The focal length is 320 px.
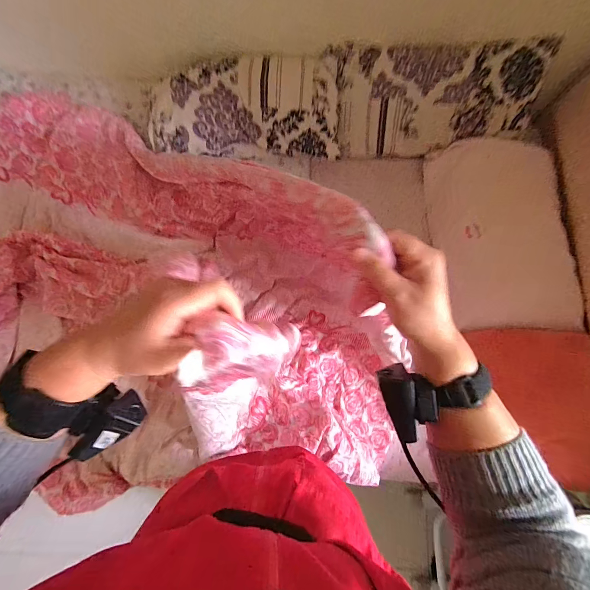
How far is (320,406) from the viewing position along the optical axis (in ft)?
2.489

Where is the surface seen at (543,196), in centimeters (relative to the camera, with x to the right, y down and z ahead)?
(73.2, -29.1, 92.8)

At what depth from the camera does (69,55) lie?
48.28 inches

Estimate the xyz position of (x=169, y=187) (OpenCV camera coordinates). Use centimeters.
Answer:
(-36.8, -31.5, 92.8)

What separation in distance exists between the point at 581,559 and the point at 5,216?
1.271 metres

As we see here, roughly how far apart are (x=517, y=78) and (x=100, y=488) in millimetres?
1590

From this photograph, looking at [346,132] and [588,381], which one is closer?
[588,381]

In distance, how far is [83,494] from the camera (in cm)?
77.3

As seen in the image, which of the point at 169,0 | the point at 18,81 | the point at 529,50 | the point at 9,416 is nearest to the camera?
the point at 9,416

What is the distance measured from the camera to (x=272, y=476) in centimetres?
41.1

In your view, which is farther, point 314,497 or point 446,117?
point 446,117

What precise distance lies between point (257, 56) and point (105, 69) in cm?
85.6

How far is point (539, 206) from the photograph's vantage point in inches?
37.02

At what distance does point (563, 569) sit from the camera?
0.737 ft

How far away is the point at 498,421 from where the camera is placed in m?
0.283

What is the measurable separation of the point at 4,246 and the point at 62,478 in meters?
0.591

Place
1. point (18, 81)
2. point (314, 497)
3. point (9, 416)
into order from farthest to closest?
1. point (18, 81)
2. point (314, 497)
3. point (9, 416)

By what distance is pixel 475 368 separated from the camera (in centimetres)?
28.4

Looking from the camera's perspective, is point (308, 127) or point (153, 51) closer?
point (308, 127)

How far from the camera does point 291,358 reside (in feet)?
2.893

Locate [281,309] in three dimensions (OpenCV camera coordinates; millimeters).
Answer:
(-39, 43, 907)

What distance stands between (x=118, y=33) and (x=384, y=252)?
5.510 feet

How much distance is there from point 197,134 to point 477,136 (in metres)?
0.847
